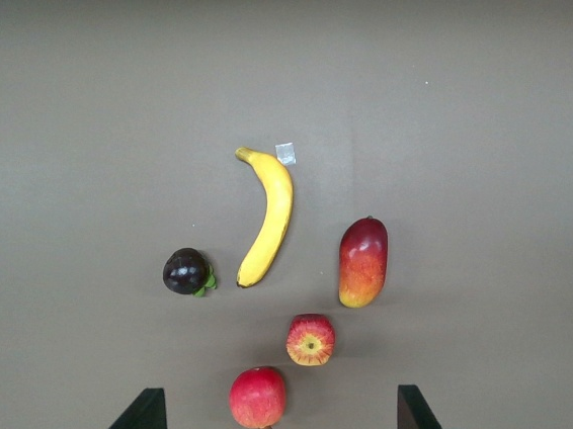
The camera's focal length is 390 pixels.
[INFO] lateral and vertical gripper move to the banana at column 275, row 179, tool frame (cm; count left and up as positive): +3.3, +11.9
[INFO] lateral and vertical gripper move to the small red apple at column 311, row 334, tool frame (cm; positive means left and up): -1.3, -7.9
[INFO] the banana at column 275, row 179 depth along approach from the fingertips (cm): 35.8
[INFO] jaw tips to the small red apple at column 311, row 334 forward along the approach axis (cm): 33.2
